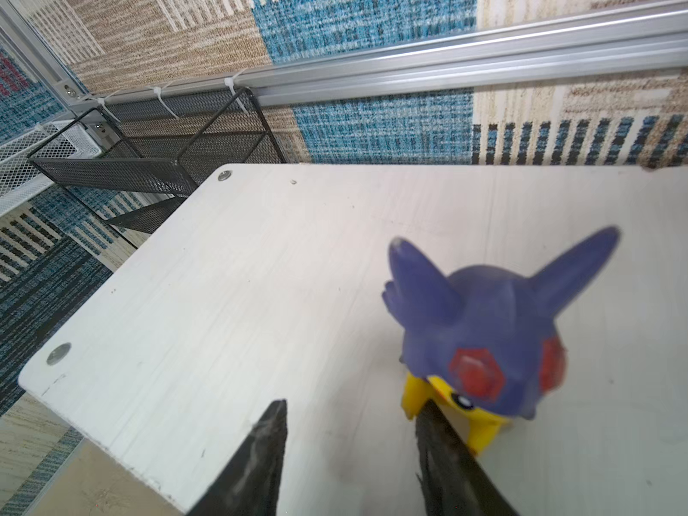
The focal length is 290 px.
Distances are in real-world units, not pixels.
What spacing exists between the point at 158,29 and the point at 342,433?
458 mm

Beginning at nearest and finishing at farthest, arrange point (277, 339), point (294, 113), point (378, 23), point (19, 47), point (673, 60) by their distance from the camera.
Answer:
point (277, 339)
point (673, 60)
point (378, 23)
point (294, 113)
point (19, 47)

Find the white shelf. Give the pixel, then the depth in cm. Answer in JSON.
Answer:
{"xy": [256, 291], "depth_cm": 16.4}

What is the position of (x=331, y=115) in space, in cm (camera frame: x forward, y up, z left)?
(35.0, 16.1, 1.4)

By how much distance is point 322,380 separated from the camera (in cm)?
12.2

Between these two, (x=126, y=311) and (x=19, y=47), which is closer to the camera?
(x=126, y=311)

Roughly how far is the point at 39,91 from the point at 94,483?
0.605 m

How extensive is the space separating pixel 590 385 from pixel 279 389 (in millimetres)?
114

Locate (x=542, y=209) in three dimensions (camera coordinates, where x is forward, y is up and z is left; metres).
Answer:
(0.145, 0.023, -0.101)

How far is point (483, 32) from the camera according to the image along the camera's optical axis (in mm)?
220

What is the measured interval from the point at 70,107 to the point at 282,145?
1.263ft

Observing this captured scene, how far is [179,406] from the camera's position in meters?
0.133

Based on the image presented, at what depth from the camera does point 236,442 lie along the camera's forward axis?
116mm

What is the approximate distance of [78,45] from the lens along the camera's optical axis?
42.9cm

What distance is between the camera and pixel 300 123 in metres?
0.378

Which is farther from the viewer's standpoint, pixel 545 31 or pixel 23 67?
pixel 23 67

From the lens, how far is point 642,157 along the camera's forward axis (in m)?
0.251

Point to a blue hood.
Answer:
(480, 340)

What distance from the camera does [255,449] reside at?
0.239ft
